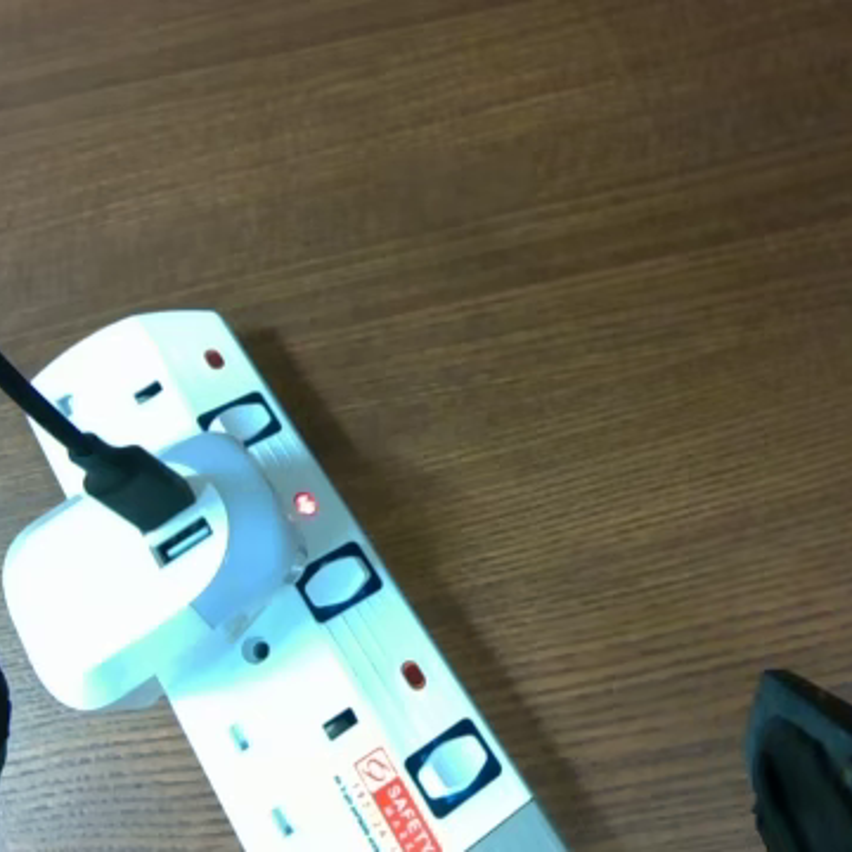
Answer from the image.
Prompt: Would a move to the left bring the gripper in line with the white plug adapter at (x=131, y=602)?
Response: Yes.

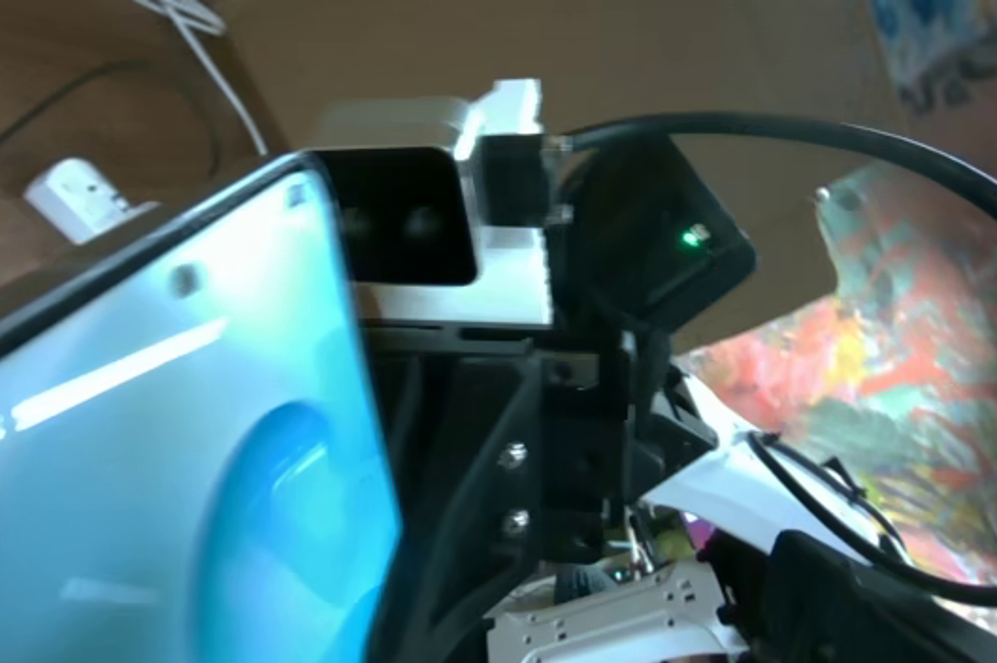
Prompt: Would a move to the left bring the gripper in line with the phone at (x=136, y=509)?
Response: Yes.

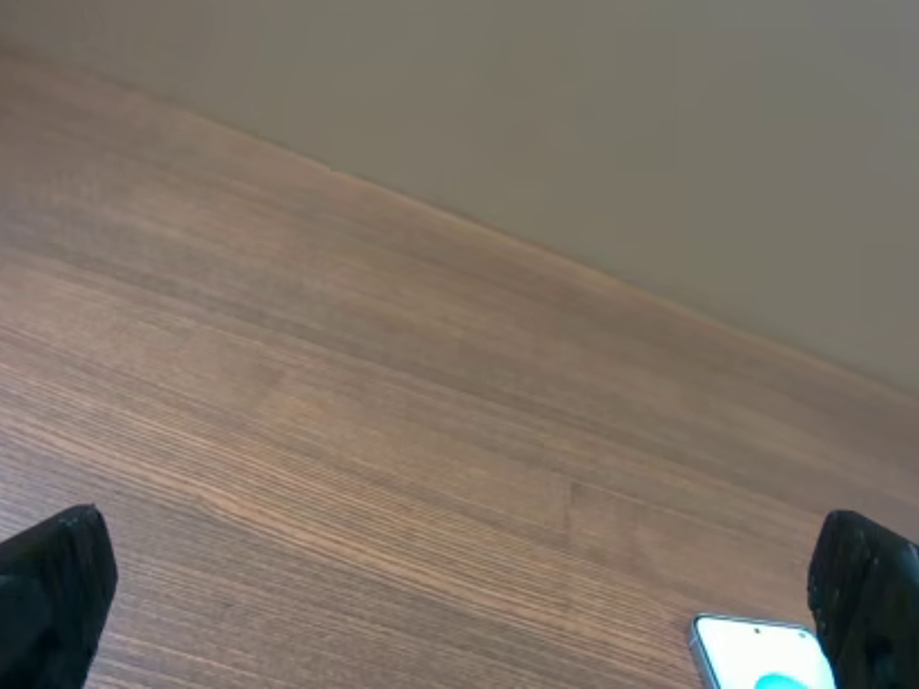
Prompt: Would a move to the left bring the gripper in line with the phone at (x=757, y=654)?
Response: No.

